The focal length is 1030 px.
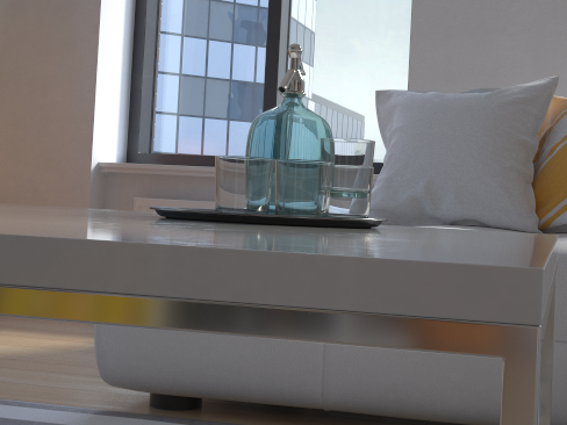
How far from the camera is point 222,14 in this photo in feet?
15.1

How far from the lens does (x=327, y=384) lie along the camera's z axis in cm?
212

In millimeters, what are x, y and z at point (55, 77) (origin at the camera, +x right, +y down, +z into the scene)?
(-954, -567, 4317)

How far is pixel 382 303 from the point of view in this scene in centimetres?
61

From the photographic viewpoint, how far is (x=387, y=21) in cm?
441

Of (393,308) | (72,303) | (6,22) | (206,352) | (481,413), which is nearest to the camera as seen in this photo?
(393,308)

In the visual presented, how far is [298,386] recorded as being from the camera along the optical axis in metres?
2.14

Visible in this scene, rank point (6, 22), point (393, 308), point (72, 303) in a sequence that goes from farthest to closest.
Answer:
point (6, 22)
point (72, 303)
point (393, 308)

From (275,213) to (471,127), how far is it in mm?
1465

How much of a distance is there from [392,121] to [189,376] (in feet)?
3.58

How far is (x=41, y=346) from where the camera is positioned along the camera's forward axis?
316cm

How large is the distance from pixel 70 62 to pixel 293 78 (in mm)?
2976

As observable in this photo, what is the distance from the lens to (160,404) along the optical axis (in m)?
2.32

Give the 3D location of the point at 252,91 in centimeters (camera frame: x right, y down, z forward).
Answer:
(-14, -54, 458)

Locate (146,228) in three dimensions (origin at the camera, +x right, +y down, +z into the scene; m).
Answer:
(-0.12, 0.01, 0.93)

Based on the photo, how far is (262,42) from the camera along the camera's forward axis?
15.0ft

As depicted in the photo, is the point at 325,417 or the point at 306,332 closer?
the point at 306,332

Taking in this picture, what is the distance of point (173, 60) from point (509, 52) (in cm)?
160

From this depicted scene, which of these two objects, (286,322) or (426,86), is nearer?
(286,322)

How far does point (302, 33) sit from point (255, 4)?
0.86ft

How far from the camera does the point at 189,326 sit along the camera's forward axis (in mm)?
640

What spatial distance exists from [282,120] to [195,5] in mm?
3314

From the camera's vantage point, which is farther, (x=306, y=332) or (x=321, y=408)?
(x=321, y=408)
